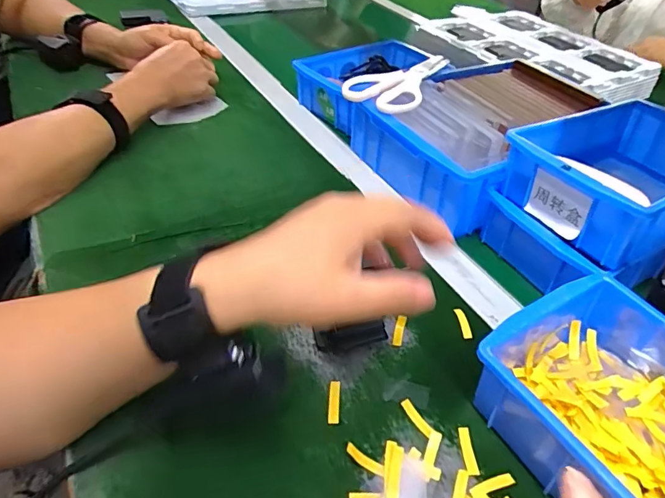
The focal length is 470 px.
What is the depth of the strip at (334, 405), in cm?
31.8
